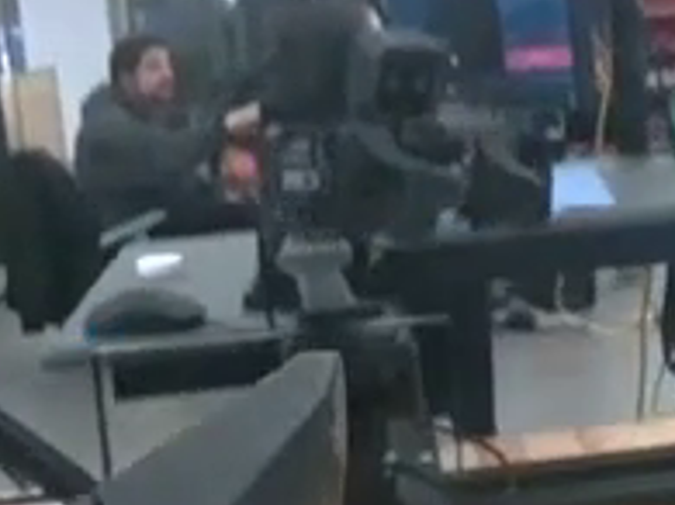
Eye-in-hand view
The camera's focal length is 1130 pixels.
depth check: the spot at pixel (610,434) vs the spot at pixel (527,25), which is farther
The spot at pixel (527,25).
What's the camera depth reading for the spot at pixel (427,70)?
648 millimeters.
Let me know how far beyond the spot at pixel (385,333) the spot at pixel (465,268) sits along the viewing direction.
378 millimeters.
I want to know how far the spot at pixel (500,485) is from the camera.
824 millimeters.
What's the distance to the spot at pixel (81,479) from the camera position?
780 millimeters.
